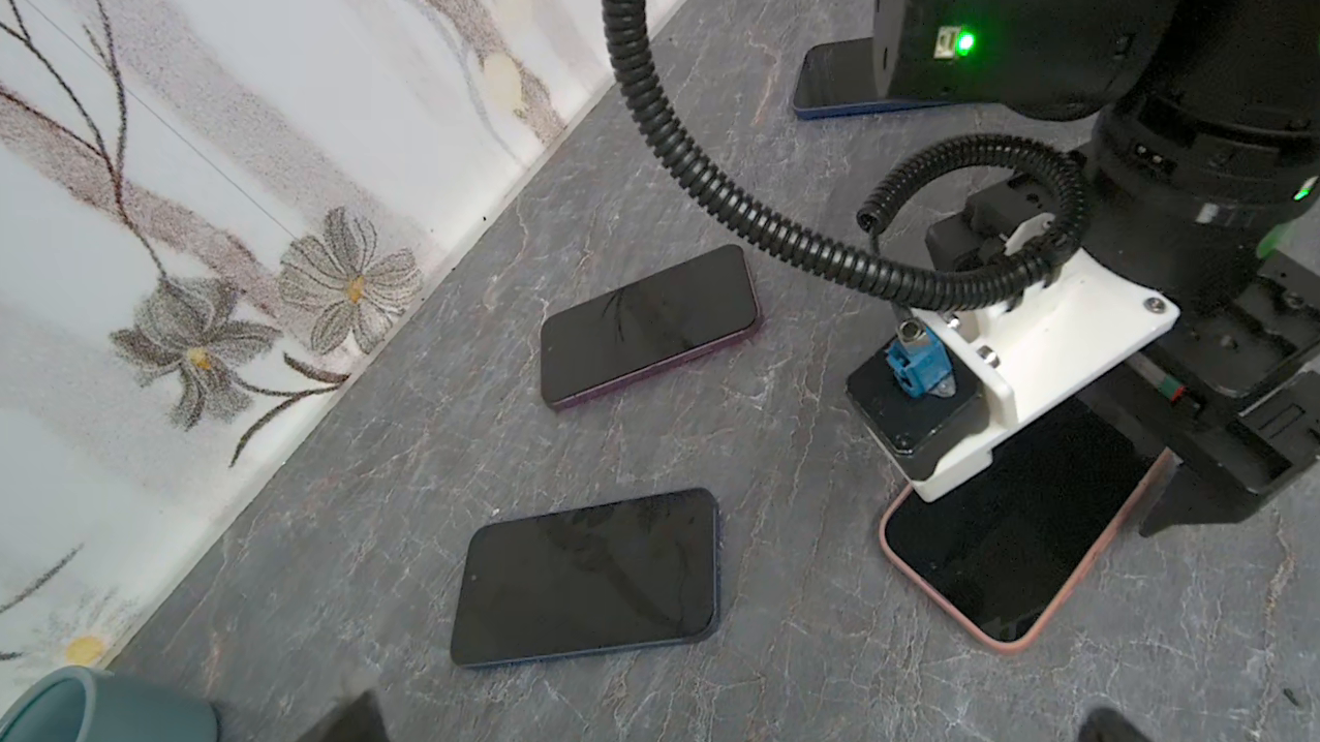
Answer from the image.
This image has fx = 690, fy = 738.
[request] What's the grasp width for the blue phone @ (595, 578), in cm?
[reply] roughly 7.0 cm
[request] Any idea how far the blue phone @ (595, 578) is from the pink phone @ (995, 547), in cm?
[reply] roughly 19.2 cm
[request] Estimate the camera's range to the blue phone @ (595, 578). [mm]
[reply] roughly 352 mm
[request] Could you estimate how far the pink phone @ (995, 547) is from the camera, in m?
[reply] roughly 0.293 m
